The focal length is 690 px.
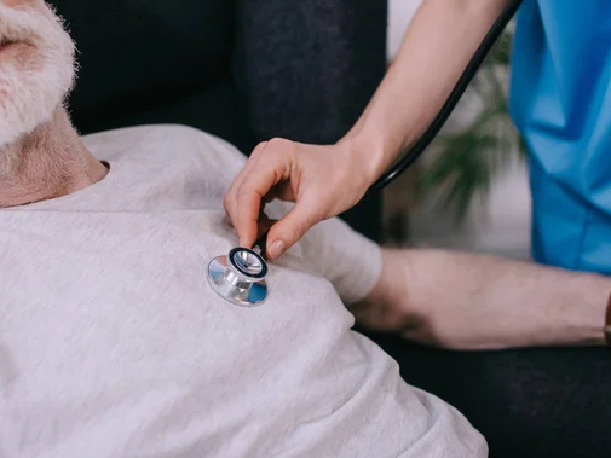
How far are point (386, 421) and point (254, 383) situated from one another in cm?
15

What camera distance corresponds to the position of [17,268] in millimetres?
642

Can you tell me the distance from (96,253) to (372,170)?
359 millimetres

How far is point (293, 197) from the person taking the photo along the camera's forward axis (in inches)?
31.5

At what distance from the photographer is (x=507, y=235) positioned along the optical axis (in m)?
2.21

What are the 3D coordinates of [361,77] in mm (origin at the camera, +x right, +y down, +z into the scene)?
(93, -254, 1154)

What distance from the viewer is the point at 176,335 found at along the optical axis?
64 cm

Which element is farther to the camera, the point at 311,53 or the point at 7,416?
the point at 311,53

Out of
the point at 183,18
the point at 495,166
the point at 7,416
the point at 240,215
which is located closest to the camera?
the point at 7,416

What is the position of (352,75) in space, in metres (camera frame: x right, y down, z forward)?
(0.08, -0.25, 1.13)

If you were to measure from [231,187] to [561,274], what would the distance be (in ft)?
1.66

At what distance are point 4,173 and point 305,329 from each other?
1.12ft

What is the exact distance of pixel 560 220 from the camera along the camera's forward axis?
101cm

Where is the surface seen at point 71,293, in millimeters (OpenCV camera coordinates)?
(-216, 59, 634)

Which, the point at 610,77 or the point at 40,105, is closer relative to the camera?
the point at 40,105

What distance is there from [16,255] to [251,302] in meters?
0.23

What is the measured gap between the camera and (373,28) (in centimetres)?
114

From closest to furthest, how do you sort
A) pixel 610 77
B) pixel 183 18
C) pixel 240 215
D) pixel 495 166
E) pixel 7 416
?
pixel 7 416, pixel 240 215, pixel 610 77, pixel 183 18, pixel 495 166

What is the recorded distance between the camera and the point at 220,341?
0.65 metres

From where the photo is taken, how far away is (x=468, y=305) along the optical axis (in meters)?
0.99

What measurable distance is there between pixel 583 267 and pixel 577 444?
0.89 feet

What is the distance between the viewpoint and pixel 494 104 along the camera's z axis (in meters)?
1.66

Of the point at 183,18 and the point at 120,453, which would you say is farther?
the point at 183,18
